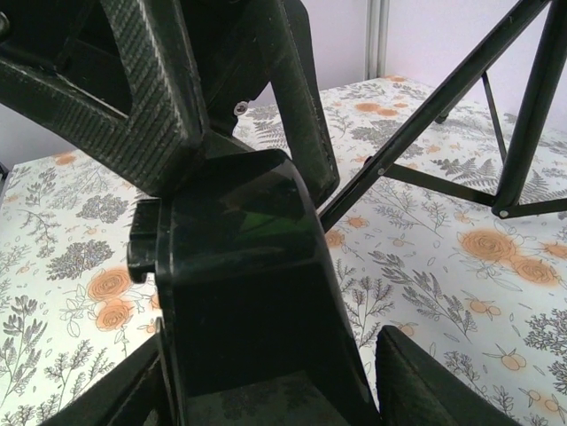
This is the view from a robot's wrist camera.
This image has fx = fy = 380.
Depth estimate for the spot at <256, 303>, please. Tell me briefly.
The spot at <256, 303> sits 2 in from the camera.
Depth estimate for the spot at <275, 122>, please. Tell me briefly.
The spot at <275, 122> sits 24 in from the camera.
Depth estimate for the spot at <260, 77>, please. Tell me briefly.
The spot at <260, 77> sits 5 in from the camera.
